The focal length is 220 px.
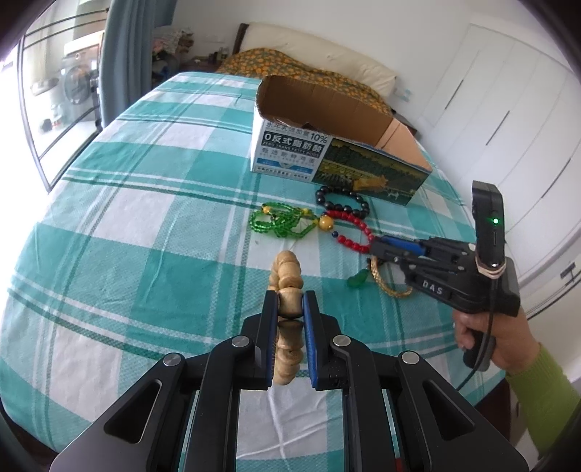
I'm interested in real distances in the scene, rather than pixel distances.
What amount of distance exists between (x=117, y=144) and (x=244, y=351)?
1.186 feet

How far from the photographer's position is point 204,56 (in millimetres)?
1638

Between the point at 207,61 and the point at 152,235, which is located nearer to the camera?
the point at 152,235

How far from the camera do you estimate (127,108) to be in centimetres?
113.2

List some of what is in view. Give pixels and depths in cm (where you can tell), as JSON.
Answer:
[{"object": "gold bangle", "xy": [384, 284]}, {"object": "red bracelet", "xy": [354, 218]}, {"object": "small green pendant", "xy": [358, 280], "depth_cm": 23.1}, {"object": "pale wooden bead bracelet", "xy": [287, 268]}, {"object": "green sleeve", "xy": [548, 396]}]

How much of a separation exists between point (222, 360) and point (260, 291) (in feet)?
0.429

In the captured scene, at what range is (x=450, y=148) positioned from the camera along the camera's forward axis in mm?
1833

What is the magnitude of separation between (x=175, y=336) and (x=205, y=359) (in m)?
0.104

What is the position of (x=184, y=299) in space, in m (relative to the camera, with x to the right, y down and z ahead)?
(-0.087, 0.050, 0.170)

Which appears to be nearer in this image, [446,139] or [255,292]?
[255,292]

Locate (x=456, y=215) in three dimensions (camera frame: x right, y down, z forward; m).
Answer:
(0.404, -0.060, 0.428)

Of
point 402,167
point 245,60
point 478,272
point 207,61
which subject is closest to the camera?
point 478,272

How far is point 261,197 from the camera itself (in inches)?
10.50

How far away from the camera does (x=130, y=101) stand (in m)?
1.122

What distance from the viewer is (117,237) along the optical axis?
0.178m

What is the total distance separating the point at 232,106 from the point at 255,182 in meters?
0.253

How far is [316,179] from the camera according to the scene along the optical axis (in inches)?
12.03

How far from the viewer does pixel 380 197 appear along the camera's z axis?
1.111ft
